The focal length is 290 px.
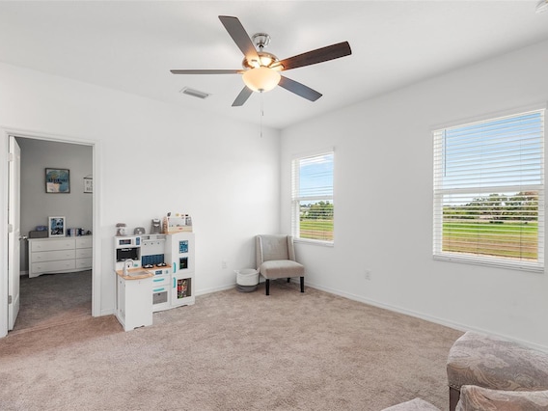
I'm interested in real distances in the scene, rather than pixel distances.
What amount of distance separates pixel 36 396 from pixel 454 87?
4.56m

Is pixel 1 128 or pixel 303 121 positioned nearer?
pixel 1 128

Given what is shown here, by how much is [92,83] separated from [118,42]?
3.63 feet

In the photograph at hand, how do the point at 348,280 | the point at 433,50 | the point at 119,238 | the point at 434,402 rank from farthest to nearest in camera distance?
1. the point at 348,280
2. the point at 119,238
3. the point at 433,50
4. the point at 434,402

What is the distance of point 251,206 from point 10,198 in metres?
3.09

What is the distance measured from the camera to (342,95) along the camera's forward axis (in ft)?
12.6

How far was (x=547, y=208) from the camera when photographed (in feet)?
8.80

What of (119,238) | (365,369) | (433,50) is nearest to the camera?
(365,369)

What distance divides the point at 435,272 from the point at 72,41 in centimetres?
430

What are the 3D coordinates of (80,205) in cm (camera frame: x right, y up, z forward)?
(-405, -1, 603)

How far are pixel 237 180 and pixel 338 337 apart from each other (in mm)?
2810

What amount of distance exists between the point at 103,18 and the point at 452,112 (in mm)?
3427

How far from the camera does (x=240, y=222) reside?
4832 millimetres

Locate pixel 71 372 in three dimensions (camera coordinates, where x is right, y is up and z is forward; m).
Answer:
(-1.57, -1.29, 2.23)

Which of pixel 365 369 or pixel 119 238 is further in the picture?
pixel 119 238

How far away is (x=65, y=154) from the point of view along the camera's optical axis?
19.3 ft

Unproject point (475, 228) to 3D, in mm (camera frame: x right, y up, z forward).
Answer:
(2108, -238, 3170)

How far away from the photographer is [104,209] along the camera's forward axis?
350cm

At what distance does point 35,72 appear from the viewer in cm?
306

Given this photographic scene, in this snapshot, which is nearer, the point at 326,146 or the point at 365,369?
the point at 365,369

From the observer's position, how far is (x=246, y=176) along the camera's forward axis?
4909mm

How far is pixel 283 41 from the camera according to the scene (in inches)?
101

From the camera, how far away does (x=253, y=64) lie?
93.9 inches
